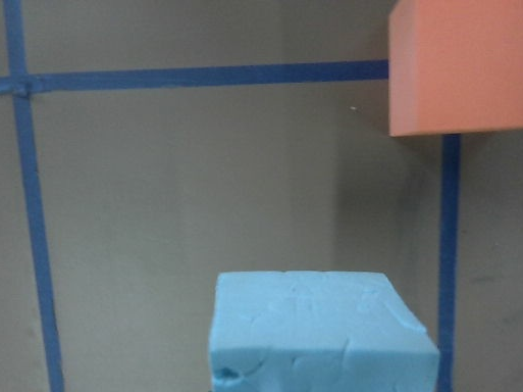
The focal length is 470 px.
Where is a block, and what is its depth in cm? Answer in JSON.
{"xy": [324, 364], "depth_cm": 11.9}
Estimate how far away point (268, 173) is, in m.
0.27
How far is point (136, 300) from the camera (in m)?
0.29
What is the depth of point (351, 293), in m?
0.15
